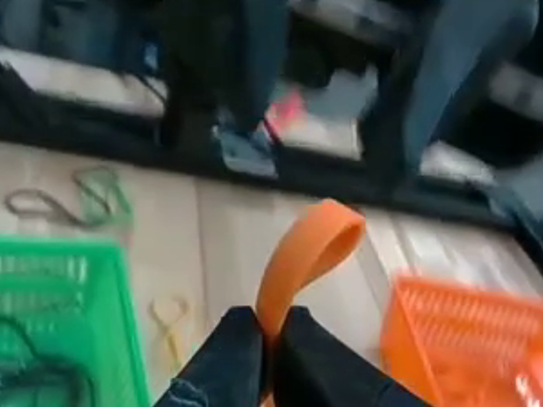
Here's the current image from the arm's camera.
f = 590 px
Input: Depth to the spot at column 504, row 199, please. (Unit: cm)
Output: The spot at column 504, row 199 sits about 66.7 cm away.
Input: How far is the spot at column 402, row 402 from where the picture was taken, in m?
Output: 0.070 m, roughly.
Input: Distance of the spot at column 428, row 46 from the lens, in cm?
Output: Its depth is about 16.8 cm.
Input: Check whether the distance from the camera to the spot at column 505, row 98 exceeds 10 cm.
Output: Yes
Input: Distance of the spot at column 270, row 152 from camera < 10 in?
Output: No
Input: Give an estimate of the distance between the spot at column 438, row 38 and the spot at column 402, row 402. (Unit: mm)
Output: My estimate is 125 mm.
